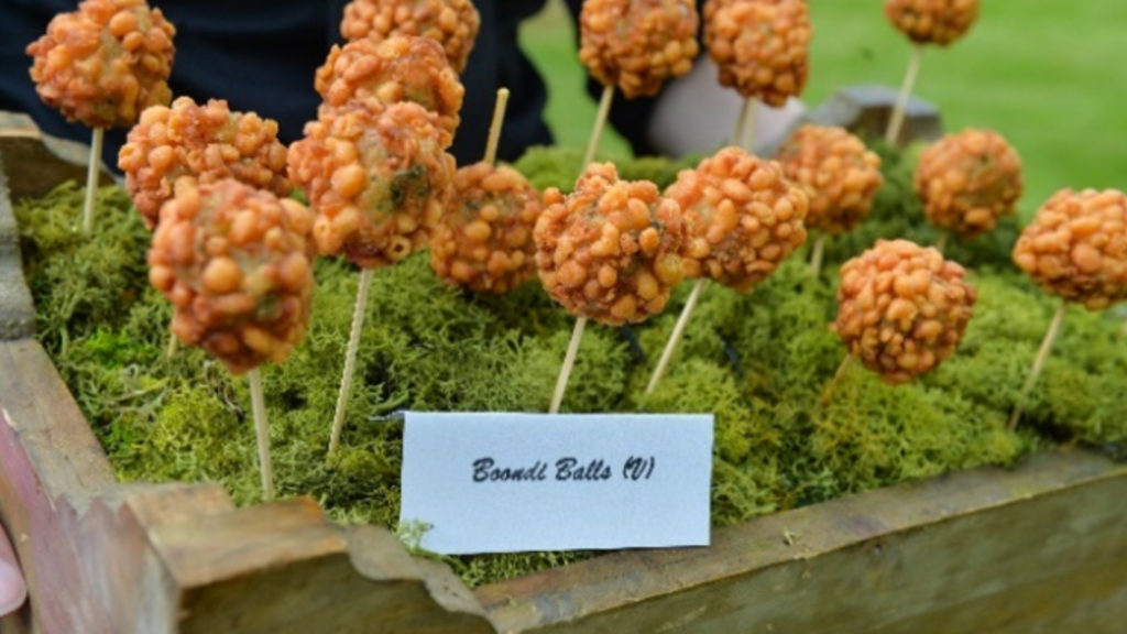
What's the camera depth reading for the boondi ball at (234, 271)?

0.404m.

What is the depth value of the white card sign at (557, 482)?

0.488m.

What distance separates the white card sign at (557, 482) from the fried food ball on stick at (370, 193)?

0.097m.

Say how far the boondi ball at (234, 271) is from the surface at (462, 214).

0.125m.

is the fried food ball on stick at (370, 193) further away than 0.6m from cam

No.

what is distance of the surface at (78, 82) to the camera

0.512m.

